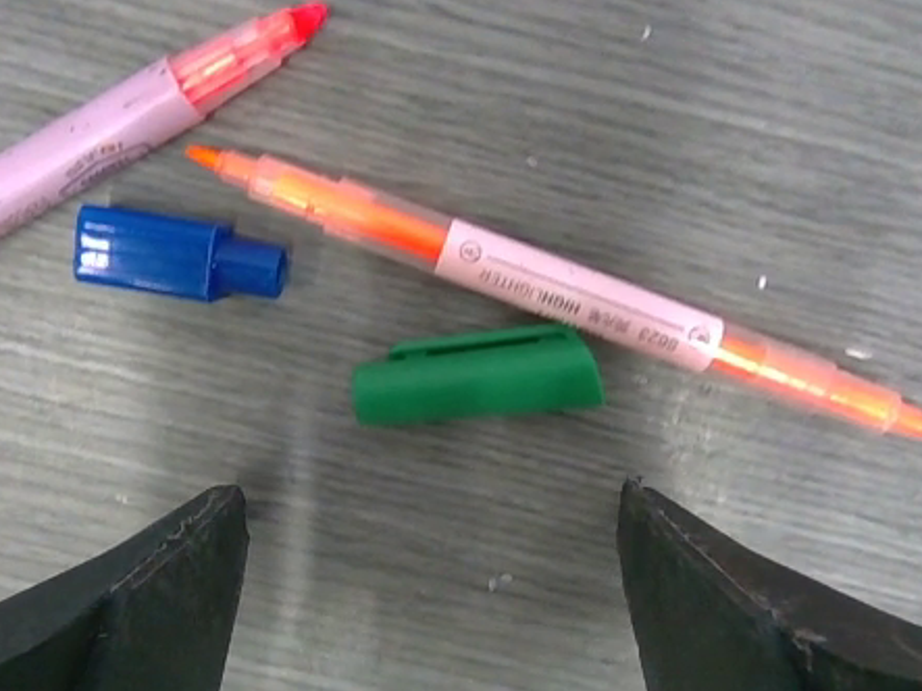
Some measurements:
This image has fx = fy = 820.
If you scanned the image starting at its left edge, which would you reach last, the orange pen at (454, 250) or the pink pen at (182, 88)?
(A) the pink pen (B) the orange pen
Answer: B
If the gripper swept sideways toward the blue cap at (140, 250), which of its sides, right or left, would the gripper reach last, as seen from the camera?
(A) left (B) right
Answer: A
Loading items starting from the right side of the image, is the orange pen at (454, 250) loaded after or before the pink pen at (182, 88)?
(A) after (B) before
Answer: B
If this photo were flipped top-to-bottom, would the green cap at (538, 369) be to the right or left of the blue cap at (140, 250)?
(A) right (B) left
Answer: A
